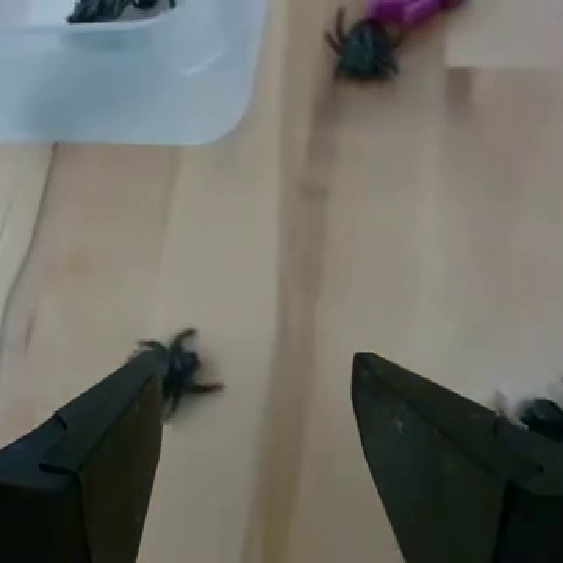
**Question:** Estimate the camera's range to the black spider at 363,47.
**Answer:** 0.176 m.

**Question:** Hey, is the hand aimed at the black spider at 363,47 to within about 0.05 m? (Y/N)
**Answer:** N.

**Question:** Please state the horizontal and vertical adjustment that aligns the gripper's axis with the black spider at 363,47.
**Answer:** 0.042 m right; 0.074 m up.

